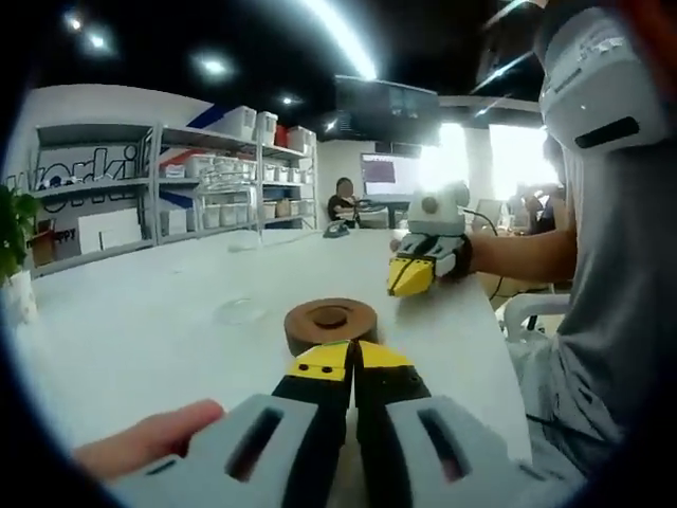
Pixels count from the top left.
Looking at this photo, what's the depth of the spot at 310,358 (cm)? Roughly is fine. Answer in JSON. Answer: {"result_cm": 9}
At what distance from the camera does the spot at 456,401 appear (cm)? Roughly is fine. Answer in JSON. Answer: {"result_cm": 10}
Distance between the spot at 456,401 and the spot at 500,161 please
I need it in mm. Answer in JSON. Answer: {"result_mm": 4774}
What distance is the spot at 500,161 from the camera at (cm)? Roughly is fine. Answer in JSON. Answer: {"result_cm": 337}
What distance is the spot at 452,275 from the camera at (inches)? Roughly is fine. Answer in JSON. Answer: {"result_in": 13}
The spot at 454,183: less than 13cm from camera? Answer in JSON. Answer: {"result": false}
